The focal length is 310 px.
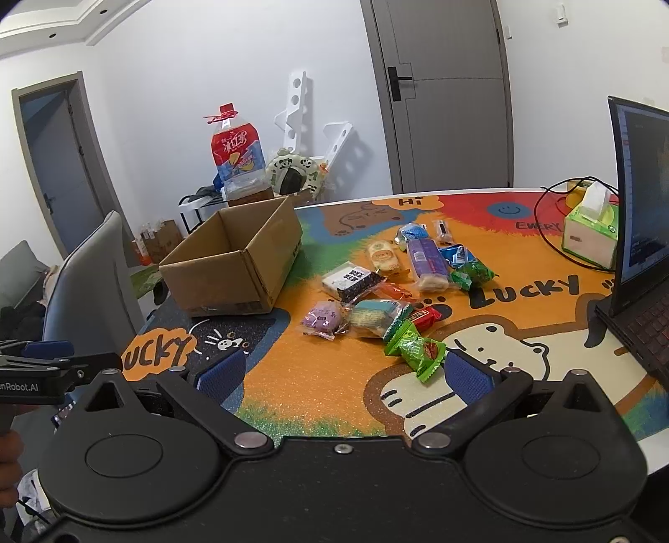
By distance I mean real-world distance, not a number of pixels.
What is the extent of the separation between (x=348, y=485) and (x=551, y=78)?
1.681 metres

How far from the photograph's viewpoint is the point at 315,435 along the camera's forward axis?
10.20 inches

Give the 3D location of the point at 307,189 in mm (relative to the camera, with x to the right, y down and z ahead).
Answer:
(-221, -534, 1880)

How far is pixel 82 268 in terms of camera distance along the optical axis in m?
0.455

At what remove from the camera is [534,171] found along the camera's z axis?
1519 millimetres

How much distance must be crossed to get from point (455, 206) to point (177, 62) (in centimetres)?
235.2

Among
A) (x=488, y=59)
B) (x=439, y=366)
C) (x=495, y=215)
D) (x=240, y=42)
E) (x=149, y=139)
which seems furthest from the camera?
(x=149, y=139)

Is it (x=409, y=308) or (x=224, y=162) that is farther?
(x=224, y=162)

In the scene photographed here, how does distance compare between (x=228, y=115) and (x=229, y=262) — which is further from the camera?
(x=228, y=115)

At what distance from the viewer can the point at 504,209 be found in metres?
0.574

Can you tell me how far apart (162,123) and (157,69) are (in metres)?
0.467

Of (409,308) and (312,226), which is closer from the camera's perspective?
(409,308)

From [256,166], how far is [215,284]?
1.099 feet

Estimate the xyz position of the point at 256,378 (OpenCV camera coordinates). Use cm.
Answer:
(-9.7, 11.6, 32.9)

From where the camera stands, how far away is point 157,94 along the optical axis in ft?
6.087

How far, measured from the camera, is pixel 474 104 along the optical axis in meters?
1.688

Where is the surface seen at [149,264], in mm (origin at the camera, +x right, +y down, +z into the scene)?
(-1813, -107, 2530)

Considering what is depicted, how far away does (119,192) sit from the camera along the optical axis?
7.560 ft

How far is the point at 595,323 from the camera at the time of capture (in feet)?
0.929

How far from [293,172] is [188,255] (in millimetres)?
1460

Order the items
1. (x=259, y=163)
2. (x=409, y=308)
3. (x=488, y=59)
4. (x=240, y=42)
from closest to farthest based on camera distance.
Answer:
(x=409, y=308) → (x=259, y=163) → (x=488, y=59) → (x=240, y=42)

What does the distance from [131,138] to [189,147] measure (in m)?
0.672

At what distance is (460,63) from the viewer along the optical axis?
1.547 meters
